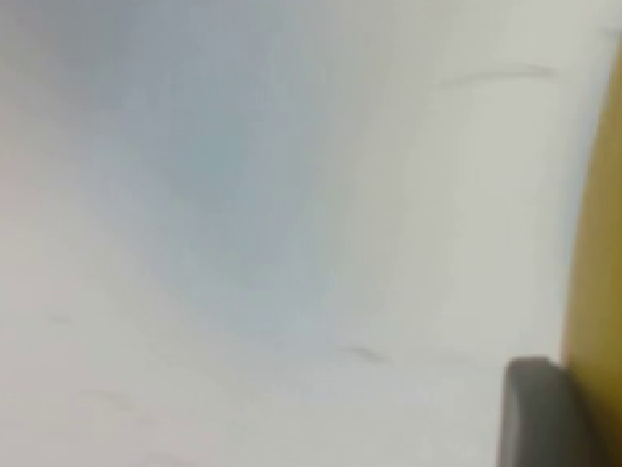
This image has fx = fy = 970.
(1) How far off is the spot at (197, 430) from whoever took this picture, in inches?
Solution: about 8.7in
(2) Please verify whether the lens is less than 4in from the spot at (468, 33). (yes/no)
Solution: no
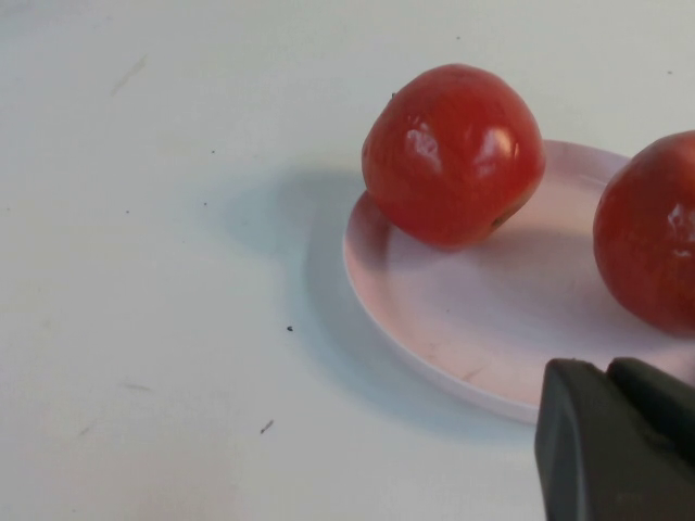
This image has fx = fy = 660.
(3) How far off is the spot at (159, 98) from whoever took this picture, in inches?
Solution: about 17.7in
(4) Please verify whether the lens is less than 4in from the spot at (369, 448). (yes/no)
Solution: no
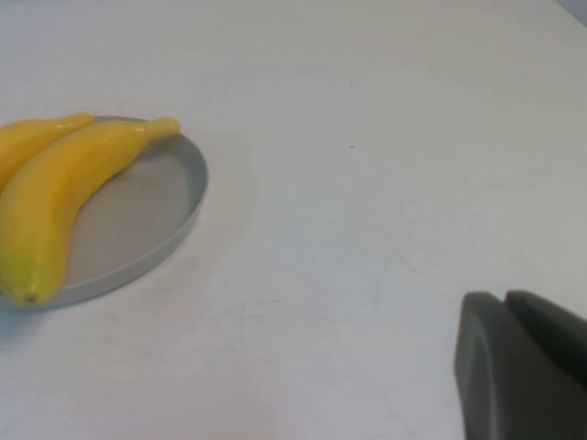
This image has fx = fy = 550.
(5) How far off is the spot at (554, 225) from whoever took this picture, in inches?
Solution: about 13.0in
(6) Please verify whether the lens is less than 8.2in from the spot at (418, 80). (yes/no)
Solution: no
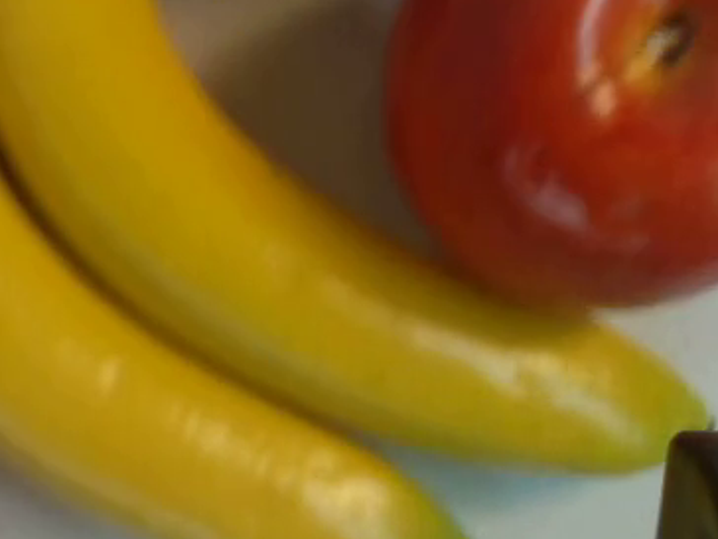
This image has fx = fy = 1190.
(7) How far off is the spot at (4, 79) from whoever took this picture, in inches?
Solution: about 8.3in
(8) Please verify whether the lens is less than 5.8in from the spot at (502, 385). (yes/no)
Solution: no
